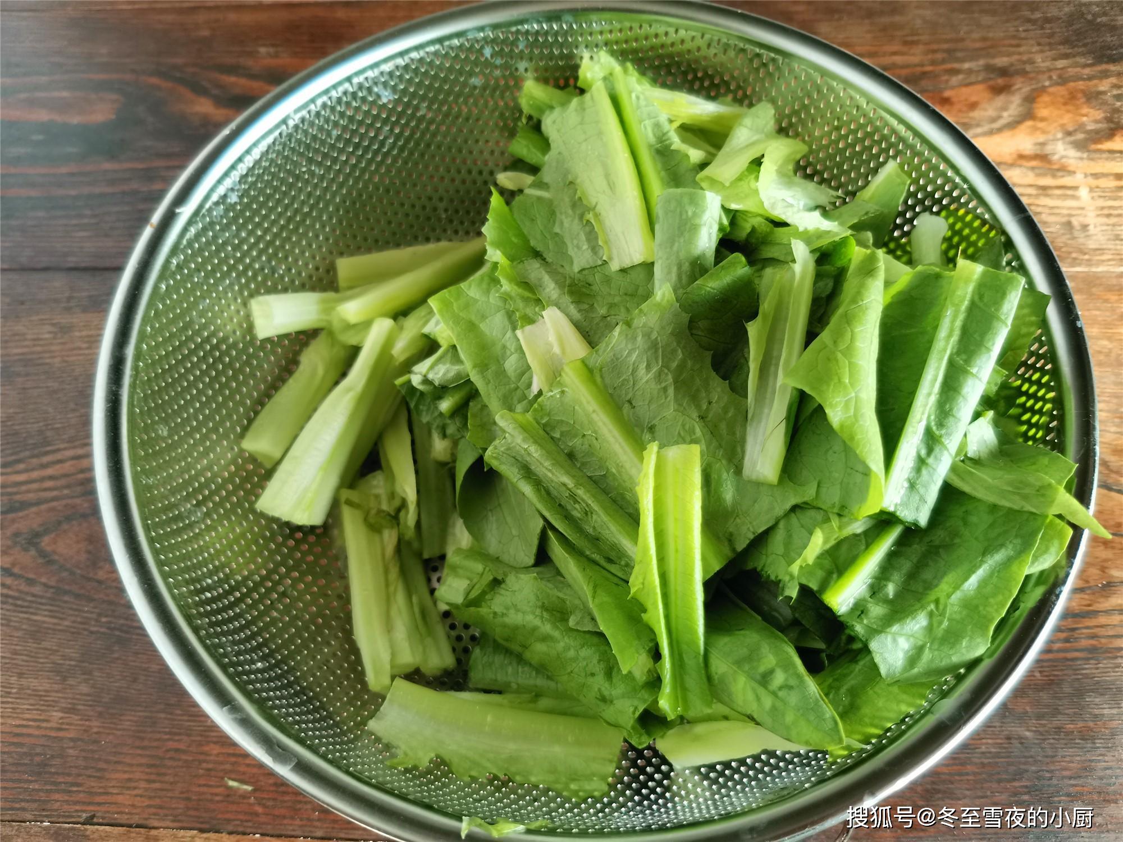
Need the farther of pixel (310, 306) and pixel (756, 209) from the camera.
Pixel (310, 306)
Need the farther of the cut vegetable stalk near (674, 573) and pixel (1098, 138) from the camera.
Pixel (1098, 138)
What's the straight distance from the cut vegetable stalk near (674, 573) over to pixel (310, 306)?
~6.5 inches
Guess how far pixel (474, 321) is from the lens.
~12.4 inches
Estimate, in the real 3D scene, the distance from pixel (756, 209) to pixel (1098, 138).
~6.5 inches
